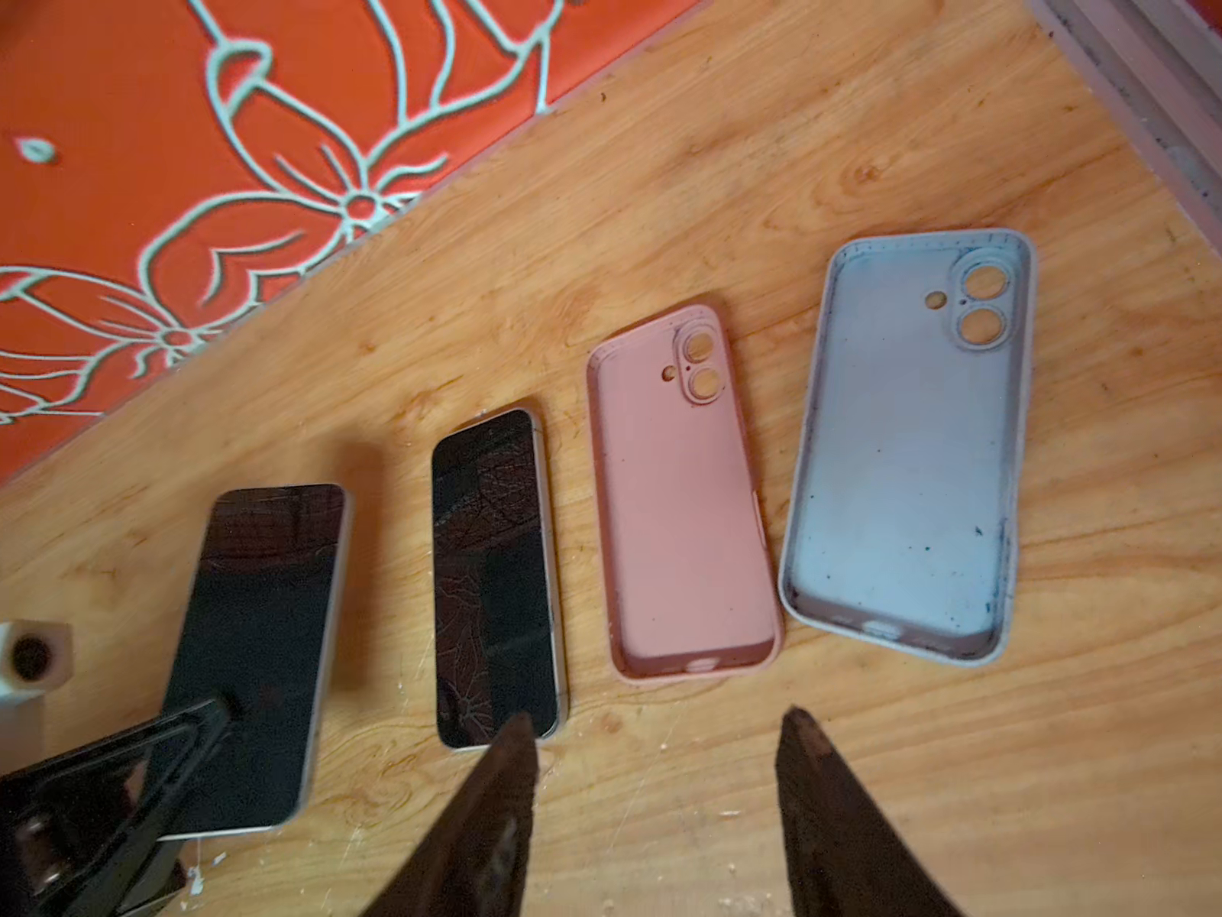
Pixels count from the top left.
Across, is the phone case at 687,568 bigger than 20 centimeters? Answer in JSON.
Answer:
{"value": false}
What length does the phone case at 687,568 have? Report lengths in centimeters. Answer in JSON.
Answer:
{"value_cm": 15.3}
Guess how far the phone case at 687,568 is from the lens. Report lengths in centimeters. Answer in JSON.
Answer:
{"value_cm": 21.7}
